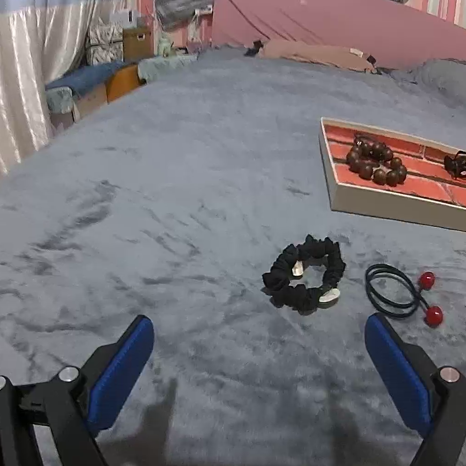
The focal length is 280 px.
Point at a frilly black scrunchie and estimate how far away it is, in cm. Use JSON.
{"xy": [298, 297], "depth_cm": 20.7}
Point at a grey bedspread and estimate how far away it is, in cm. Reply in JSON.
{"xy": [260, 418], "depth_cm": 14.8}
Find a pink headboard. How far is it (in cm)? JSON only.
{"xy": [401, 35], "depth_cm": 138.0}
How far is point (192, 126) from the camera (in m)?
0.476
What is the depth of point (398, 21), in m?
1.333
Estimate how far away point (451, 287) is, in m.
0.226
